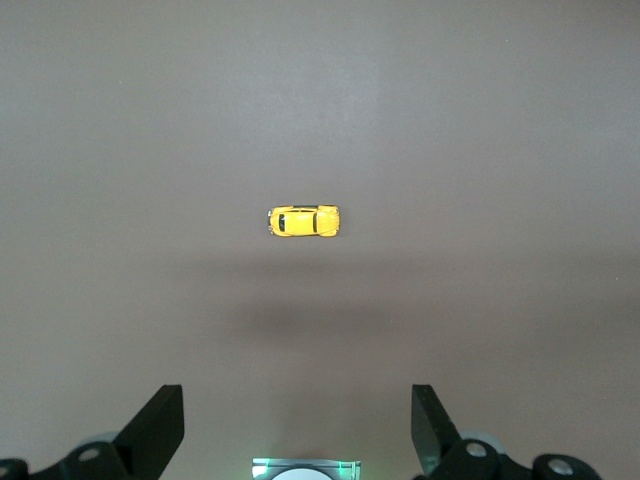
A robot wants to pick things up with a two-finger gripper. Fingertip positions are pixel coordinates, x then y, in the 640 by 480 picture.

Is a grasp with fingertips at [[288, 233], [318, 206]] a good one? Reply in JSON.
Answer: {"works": false, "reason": "too_narrow"}

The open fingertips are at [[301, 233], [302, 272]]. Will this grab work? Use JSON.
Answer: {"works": false, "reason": "finger_hits_object"}

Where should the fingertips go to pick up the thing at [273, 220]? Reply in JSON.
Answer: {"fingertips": [[304, 200], [305, 239]]}

